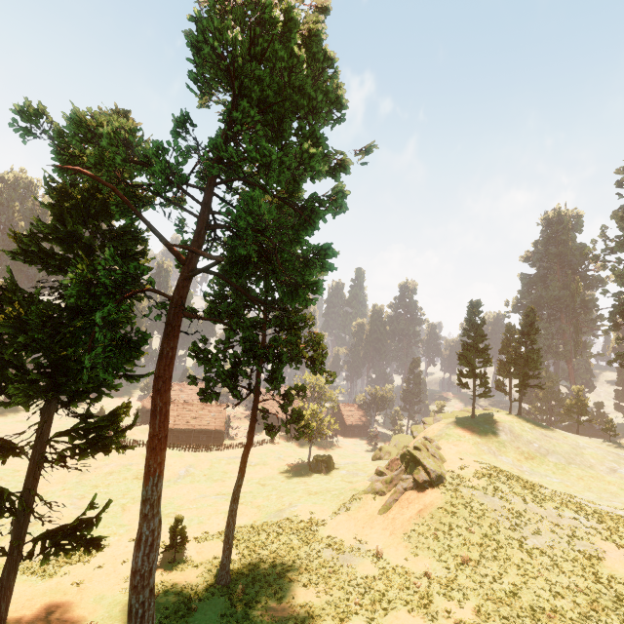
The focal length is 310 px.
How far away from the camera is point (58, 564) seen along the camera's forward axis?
2530cm

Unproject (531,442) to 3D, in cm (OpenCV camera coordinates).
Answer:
(2680, 1587, 3803)

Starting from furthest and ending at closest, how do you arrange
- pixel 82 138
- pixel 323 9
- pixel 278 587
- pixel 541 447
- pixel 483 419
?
pixel 483 419 > pixel 541 447 > pixel 278 587 > pixel 323 9 > pixel 82 138

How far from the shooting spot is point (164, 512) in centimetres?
3488

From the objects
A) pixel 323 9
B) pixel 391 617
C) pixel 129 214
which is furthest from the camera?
pixel 323 9

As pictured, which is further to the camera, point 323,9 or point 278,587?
point 278,587

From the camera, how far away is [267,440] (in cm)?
6544

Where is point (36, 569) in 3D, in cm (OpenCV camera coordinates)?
(-2171, 2033, 2459)

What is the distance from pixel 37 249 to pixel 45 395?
8.72 metres

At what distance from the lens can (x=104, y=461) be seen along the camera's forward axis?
4497 centimetres

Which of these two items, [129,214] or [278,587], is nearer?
[129,214]

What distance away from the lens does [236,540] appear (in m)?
29.3

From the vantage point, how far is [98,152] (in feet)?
47.1

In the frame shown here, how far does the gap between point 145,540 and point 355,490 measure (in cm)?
2960

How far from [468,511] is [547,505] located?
259 inches

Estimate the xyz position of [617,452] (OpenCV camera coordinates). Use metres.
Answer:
(36.77, 16.95, 37.53)

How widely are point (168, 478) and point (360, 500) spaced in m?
28.2

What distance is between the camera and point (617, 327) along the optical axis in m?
48.1

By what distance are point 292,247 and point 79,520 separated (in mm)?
20213

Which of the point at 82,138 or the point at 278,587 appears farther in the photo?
the point at 278,587

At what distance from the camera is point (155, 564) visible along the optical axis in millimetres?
12805

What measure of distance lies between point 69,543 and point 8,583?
4037mm

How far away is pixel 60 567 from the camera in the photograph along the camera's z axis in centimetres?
2491
